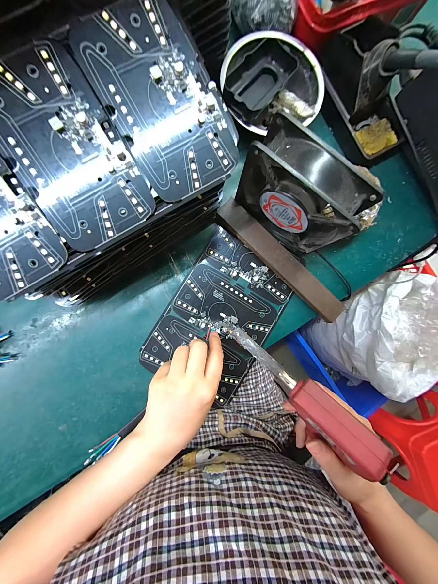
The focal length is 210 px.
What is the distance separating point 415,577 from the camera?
226mm

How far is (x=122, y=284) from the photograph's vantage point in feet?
0.91

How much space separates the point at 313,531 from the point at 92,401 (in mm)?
262

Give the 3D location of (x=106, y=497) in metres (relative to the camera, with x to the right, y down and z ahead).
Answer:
(-0.109, 0.201, 0.209)

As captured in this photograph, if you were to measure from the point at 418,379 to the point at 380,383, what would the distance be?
0.692ft

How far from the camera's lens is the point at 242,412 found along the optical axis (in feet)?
1.29

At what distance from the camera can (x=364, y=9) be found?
26.1 centimetres

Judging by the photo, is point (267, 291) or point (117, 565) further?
point (267, 291)

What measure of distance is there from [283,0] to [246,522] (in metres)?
0.54

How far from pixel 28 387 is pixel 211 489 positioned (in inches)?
9.81

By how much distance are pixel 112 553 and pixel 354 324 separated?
666mm

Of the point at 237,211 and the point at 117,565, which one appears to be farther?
the point at 237,211

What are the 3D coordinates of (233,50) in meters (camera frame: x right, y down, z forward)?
(0.018, -0.295, 0.261)

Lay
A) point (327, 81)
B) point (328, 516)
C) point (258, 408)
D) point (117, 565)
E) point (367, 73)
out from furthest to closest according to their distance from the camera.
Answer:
point (258, 408)
point (327, 81)
point (367, 73)
point (328, 516)
point (117, 565)

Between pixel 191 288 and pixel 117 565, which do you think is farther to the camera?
pixel 191 288

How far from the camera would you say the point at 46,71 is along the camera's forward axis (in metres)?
0.15

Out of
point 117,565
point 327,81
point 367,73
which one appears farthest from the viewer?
point 327,81

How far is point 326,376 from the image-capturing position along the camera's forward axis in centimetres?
79.4

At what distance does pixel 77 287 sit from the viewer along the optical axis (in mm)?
235

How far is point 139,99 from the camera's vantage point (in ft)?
0.52

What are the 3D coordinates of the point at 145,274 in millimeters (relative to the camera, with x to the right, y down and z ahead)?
(-96, -22, 279)

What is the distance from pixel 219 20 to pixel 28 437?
513 millimetres

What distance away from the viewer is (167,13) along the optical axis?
15.5 cm
